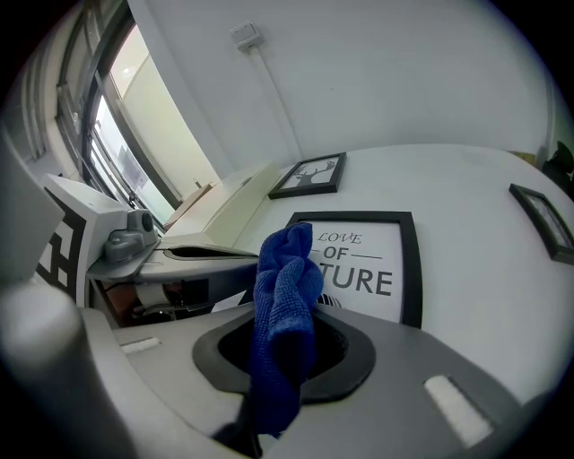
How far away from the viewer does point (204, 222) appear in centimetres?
19.9

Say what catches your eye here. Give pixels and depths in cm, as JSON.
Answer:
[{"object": "bunched blue microfibre cloth", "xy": [284, 291], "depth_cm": 7.3}]

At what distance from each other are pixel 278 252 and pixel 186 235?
19.4 centimetres

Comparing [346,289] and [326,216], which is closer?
[346,289]

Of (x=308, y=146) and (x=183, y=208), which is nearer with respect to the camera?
(x=308, y=146)

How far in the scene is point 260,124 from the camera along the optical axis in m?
0.407

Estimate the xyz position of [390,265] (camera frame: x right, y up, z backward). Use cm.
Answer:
(8.9, -2.9, -9.8)

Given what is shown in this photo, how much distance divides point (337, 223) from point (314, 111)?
17.10 inches

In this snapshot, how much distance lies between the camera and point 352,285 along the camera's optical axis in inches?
4.03

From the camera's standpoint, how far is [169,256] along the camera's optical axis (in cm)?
8.5

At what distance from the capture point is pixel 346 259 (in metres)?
0.122

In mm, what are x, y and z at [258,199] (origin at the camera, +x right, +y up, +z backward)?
(-67, 77, -307)

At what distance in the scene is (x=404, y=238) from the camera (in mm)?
104

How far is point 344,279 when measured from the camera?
4.30 inches

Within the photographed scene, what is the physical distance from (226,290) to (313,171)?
0.313 meters

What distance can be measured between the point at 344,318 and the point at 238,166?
2.051 ft

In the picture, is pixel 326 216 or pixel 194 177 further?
pixel 194 177

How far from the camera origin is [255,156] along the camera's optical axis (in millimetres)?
497
